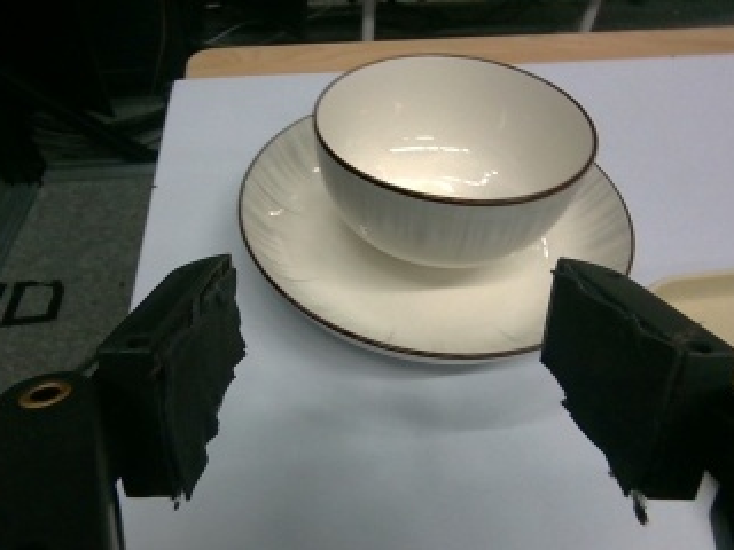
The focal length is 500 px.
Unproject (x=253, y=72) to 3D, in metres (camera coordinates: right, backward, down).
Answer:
(-0.096, -0.417, -0.172)

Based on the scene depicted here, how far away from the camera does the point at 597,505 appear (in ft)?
0.58

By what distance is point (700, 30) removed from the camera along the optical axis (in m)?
0.50

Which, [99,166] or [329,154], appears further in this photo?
[99,166]

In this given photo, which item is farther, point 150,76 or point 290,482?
point 150,76

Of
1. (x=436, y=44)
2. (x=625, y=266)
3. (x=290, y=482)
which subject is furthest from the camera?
(x=436, y=44)

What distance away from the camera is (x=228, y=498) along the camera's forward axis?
172mm

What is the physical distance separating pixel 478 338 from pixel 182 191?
183 mm

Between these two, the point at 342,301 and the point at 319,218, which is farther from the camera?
the point at 319,218

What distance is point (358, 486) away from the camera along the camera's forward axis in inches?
6.97

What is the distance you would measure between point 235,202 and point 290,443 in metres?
0.14

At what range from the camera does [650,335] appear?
0.07 metres

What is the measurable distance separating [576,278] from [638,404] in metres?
0.03

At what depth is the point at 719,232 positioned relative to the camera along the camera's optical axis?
0.899ft

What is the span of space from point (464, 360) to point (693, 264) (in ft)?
0.51

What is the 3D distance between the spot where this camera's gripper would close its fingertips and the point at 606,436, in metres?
0.05

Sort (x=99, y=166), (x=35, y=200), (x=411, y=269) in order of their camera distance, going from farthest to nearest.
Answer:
(x=99, y=166) → (x=35, y=200) → (x=411, y=269)

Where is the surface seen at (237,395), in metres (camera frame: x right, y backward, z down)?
(-0.052, -0.198, 0.048)

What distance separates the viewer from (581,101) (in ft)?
1.19

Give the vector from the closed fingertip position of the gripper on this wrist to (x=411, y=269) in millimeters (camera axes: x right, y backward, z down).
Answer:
(16, -126, -10)

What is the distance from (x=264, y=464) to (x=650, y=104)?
36.0cm

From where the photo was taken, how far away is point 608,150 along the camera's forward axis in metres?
0.32

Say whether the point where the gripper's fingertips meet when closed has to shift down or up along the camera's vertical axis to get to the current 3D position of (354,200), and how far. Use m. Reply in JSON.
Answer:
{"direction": "up", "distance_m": 0.036}

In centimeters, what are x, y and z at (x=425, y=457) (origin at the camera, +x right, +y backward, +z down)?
(2.2, -18.5, 6.8)

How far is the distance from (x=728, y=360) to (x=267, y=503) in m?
0.15

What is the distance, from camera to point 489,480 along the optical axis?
0.18 m

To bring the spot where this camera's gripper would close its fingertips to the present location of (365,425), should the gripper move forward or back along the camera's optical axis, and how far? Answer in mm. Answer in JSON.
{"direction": "forward", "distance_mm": 79}
